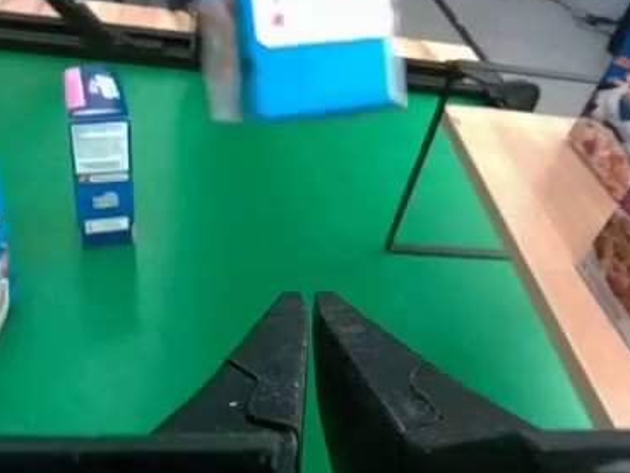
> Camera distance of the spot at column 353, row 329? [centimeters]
Approximately 8.8 cm.
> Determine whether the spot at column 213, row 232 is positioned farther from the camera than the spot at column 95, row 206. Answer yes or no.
Yes.
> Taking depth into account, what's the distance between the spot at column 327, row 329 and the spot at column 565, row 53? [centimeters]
Approximately 354.0 cm.
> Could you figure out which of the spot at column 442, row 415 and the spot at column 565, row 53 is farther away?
The spot at column 565, row 53.
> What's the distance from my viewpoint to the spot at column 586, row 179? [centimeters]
Approximately 37.3 cm.
